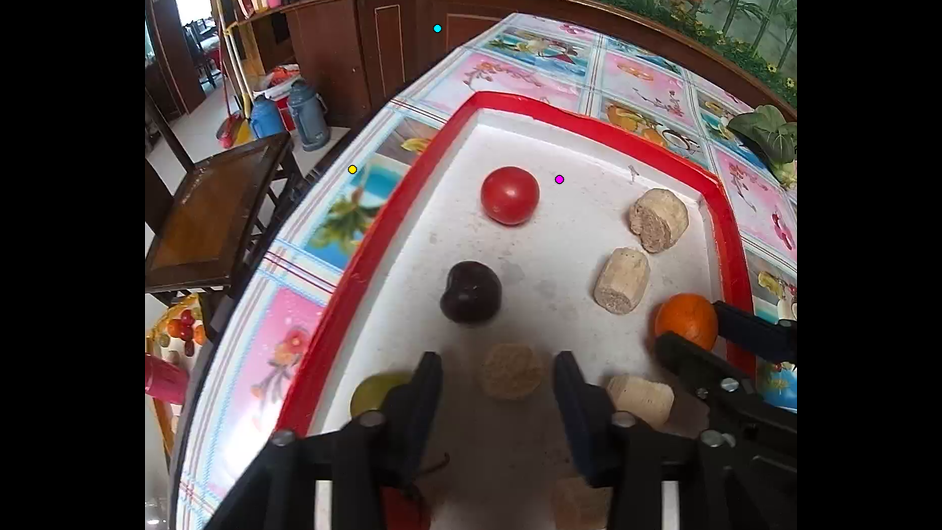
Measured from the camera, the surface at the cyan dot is 0.981 m away.
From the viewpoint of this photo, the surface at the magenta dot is 0.190 m away.
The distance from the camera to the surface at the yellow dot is 0.178 m.
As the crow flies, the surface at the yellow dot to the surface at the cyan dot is 1.207 m.
